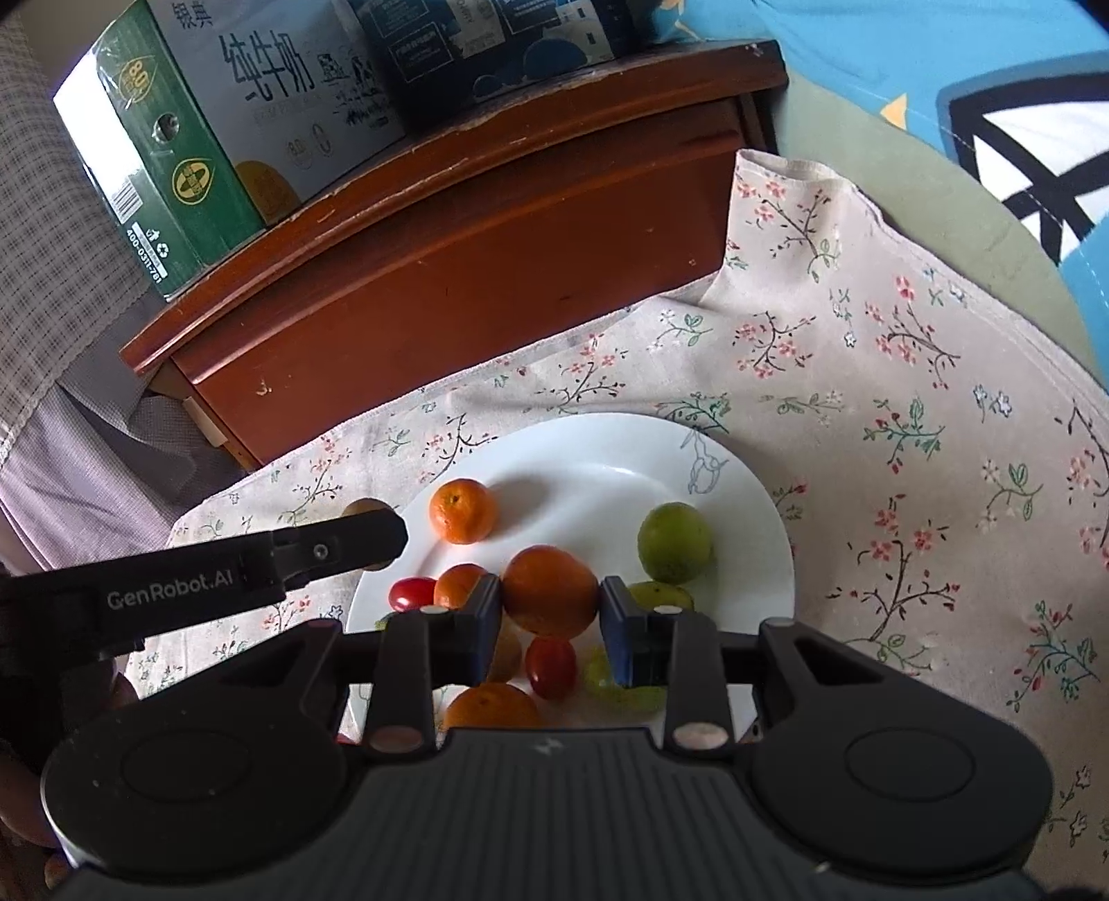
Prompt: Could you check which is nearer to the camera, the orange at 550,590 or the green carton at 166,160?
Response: The orange

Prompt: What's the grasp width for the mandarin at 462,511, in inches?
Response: 1.3 in

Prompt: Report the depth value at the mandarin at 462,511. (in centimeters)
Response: 24.4 cm

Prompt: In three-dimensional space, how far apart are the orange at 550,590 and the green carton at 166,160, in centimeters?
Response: 32.8 cm

